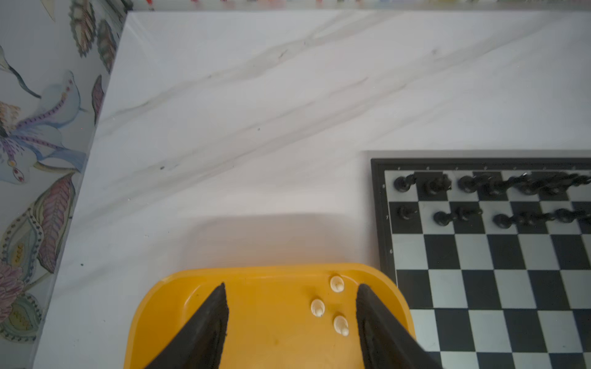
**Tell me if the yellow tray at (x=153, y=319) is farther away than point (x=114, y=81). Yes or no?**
no

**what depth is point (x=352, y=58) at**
about 0.326 metres

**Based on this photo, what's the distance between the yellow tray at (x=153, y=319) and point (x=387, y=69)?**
about 0.415 metres

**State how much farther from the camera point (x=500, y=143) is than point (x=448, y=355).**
about 0.077 metres

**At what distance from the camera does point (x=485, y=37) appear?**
about 0.331 metres

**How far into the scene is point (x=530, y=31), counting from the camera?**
about 0.333 metres

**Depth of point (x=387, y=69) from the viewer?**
about 0.319 metres

